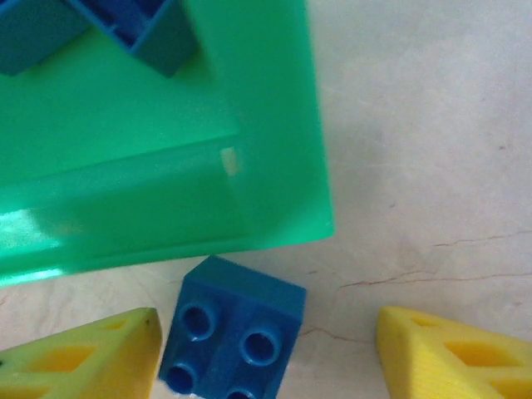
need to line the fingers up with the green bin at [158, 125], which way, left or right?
Pretty sure it's left.
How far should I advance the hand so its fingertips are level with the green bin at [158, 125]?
0.028 m from the fingertips.
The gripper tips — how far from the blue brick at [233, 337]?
The fingertips are 0.014 m from the blue brick at [233, 337].
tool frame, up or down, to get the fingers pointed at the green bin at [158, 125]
To aim directly at the green bin at [158, 125], the end effector must shift, in its own frame, up.
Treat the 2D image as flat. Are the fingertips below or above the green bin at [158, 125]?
The fingertips appear below the green bin at [158, 125] in the 2D image.
